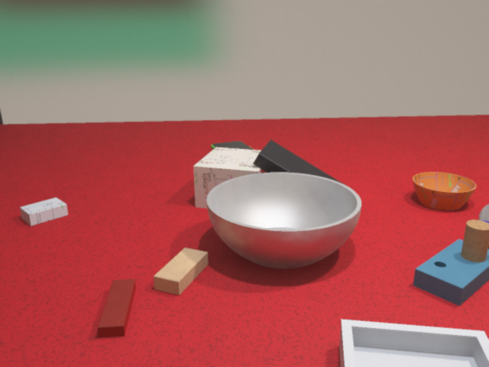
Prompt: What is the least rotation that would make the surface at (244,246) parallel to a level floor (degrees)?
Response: ~66 degrees

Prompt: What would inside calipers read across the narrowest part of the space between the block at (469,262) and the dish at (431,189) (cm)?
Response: ~12.4 centimeters

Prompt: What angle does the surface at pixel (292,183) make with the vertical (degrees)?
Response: ~10 degrees

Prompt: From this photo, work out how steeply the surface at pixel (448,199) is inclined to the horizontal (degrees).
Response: ~69 degrees

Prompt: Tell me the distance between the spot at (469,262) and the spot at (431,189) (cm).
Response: ~18.9 centimeters

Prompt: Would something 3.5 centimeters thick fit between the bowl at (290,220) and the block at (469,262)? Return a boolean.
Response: true

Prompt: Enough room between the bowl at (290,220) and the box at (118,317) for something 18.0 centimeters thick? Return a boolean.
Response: false

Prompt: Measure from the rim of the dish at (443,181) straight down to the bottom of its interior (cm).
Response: ~3.1 centimeters

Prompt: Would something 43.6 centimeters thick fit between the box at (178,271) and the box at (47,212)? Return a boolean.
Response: false

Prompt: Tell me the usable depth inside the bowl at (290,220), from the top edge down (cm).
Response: ~6.5 centimeters

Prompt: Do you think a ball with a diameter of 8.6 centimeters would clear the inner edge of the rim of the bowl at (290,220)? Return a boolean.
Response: true

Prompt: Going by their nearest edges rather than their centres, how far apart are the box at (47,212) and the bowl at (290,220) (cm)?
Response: ~23.5 centimeters

